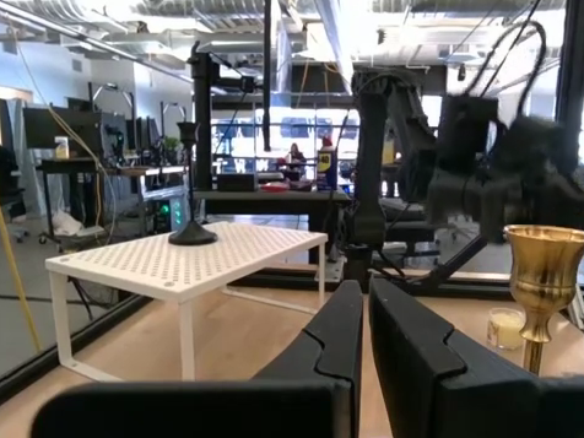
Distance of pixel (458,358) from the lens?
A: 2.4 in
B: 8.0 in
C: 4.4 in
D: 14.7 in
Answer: A
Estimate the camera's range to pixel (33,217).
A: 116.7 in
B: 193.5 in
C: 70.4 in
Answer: B
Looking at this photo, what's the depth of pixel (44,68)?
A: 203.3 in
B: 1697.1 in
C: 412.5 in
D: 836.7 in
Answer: A
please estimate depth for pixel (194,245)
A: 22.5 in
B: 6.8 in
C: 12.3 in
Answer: A
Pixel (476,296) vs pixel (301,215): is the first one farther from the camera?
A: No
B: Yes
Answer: A
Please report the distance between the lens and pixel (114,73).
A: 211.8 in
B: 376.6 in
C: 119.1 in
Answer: A
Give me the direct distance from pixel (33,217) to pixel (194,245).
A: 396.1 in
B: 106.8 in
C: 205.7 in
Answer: C
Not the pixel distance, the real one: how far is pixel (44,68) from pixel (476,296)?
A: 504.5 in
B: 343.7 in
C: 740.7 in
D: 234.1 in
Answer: D
